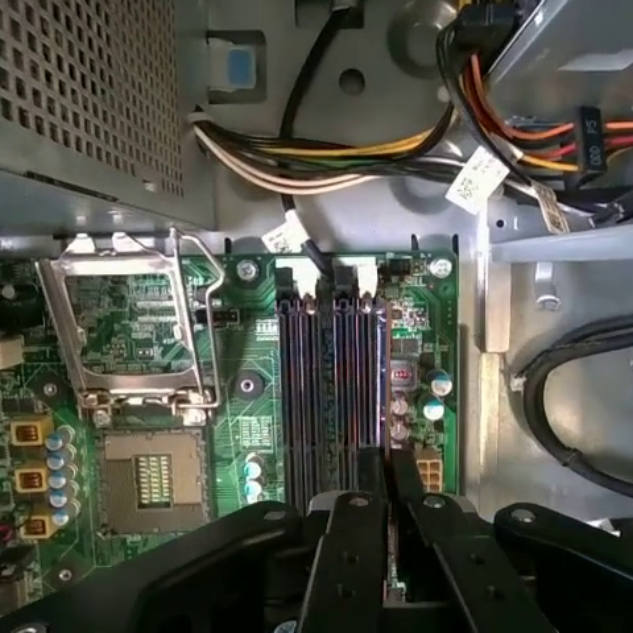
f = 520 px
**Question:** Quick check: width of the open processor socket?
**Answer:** 40 mm

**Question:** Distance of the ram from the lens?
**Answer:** 195 mm

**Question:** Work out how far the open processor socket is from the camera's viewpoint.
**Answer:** 201 mm

